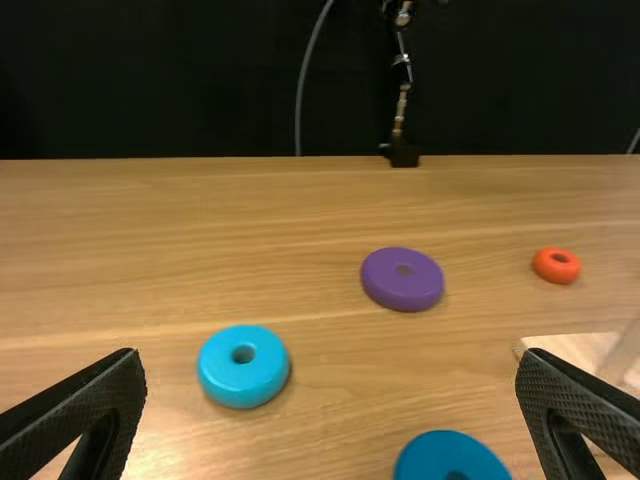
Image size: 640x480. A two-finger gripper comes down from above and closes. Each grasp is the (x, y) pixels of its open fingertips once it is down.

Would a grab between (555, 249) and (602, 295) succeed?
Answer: No

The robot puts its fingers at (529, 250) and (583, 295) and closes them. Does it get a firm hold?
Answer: Yes

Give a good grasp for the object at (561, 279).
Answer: [[521, 257], [588, 285]]

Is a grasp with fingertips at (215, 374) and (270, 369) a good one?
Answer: No

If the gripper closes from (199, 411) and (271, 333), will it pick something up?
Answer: Yes

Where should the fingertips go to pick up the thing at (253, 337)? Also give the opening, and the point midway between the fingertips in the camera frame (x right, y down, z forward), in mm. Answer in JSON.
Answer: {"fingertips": [[181, 379], [301, 363]], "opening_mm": 82, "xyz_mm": [-56, 94, 274]}

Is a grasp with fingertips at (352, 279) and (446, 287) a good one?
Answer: Yes

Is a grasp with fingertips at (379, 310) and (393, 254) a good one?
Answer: Yes

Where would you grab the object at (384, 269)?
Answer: [[354, 272], [448, 295]]

